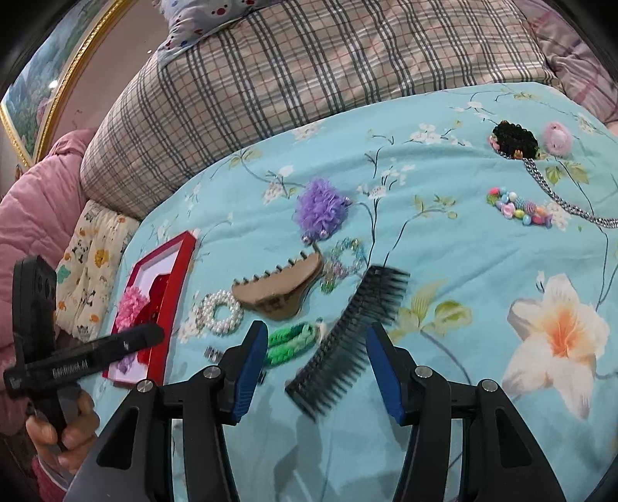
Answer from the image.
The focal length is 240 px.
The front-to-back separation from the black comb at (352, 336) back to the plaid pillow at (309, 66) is seventeen centimetres.
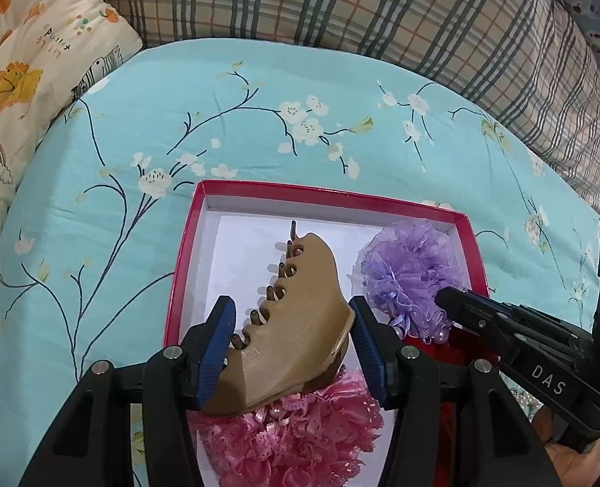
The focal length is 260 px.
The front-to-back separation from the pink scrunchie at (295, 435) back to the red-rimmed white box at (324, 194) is eight centimetres.
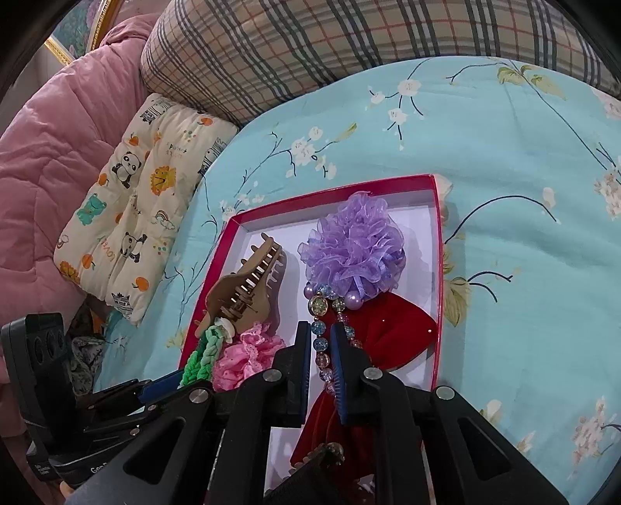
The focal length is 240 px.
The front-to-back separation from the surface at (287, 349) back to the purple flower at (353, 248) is four centimetres.
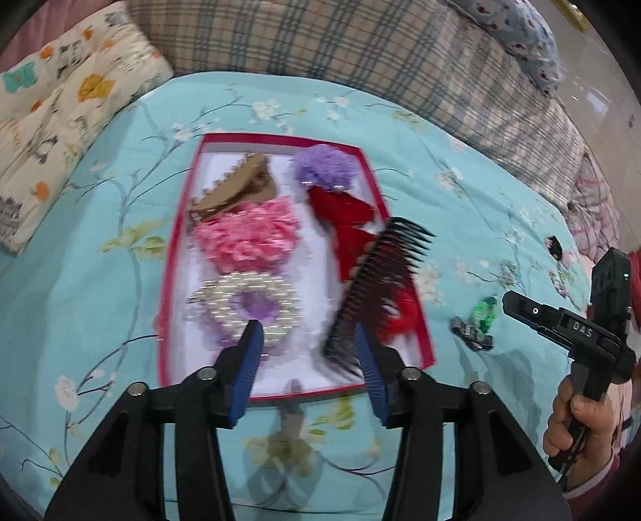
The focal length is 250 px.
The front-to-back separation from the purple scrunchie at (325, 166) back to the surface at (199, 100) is four centimetres.
